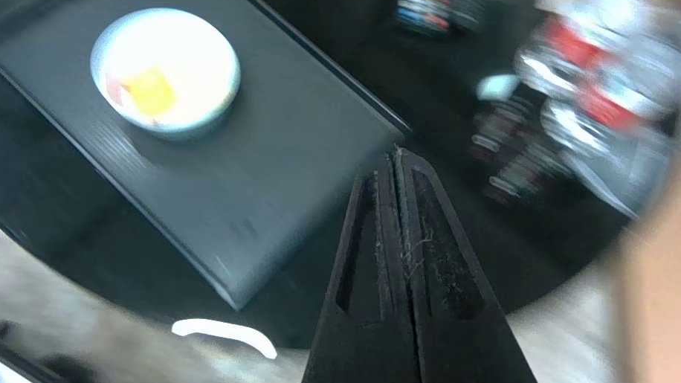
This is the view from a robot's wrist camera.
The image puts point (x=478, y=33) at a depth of 58.3 cm.
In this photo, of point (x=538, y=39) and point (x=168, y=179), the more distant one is point (x=538, y=39).
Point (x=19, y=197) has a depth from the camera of 43.7 cm.
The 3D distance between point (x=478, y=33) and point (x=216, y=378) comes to 66.7 cm.
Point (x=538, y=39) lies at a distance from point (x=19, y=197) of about 60.0 cm.
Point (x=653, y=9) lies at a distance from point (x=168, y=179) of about 49.4 cm.
